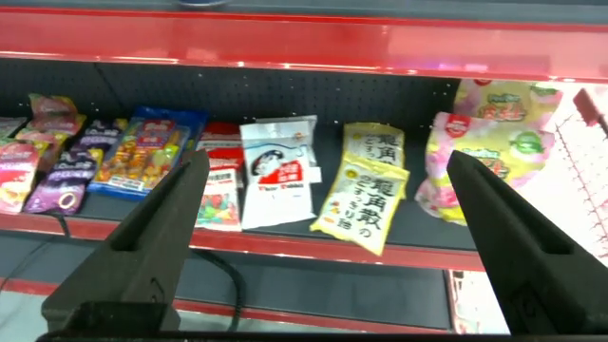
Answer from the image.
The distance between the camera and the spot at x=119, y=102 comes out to seventy-six centimetres.
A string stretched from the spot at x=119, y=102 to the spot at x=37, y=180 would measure twenty-four centimetres.
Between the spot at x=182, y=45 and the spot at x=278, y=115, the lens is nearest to the spot at x=182, y=45.
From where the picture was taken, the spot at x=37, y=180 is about sixty-seven centimetres away.
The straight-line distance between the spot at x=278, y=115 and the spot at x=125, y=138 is thirty-four centimetres.
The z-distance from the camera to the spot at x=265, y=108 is seventy-two centimetres.
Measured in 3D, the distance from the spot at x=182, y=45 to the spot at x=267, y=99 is forty-five centimetres.
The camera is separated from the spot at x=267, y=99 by seventy centimetres.
